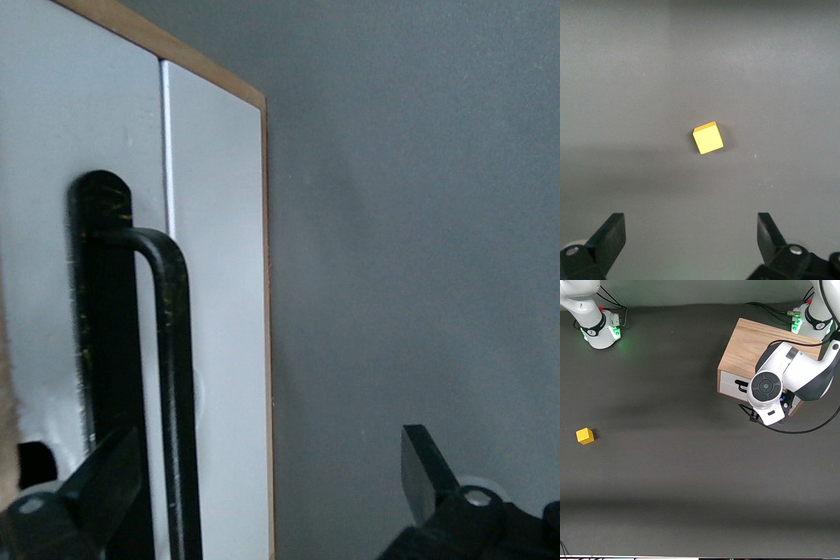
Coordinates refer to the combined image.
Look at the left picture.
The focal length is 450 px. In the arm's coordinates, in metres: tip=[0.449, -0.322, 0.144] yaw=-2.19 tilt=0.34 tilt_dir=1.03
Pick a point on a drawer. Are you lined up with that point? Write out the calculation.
Drawer: at (213, 268)
Spot straight below the gripper: (359, 351)
Error right in the picture: about -0.060 m
Error up in the picture: about 0.062 m
Picture right, in the arm's axes = (cos(yaw), sin(yaw)) = (cos(-2.19), sin(-2.19)) = (-0.580, -0.814)
Picture up, in the arm's axes = (-sin(yaw), cos(yaw)) = (0.814, -0.580)
Move = error right * picture right + error up * picture up = -0.060 * (-0.580, -0.814) + 0.062 * (0.814, -0.580) = (0.085, 0.013) m
Target = tip + move = (0.449, -0.322) + (0.085, 0.013) = (0.534, -0.309) m
Distance to move = sqrt(0.085^2 + 0.013^2) = 0.086 m
Lined up (within 0.02 m)? 0.086 >= 0.02, so no
